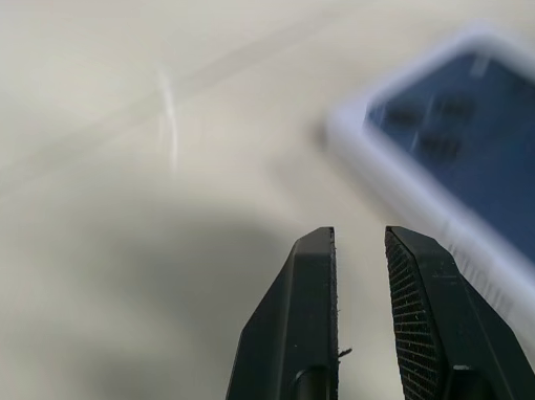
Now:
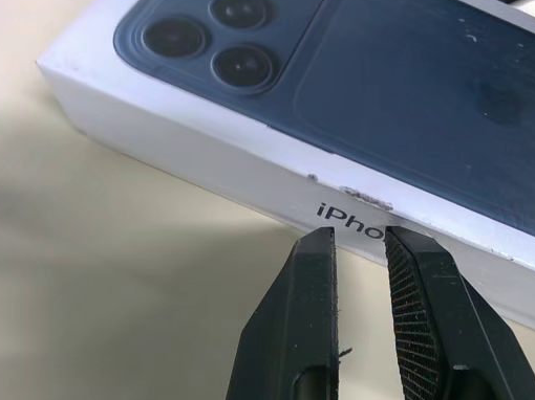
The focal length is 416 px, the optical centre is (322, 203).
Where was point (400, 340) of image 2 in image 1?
on the gripper
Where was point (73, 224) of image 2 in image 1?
hidden
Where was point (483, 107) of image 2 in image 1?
out of view
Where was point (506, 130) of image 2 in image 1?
out of view
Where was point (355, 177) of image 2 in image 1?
out of view
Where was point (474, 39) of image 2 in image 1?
out of view
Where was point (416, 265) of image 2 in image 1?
on the gripper
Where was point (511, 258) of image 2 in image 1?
out of view
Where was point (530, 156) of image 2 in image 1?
out of view
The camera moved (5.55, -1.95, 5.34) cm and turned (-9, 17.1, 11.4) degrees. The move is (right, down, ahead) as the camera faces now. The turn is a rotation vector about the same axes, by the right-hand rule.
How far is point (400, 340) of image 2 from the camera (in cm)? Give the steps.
Match in image 1: it moves with the camera, so can't triangulate
Depth by eye ≈ 8.1 cm
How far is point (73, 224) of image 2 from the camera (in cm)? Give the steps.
Match in image 1: hidden, so can't triangulate
Depth by eye ≈ 11.0 cm
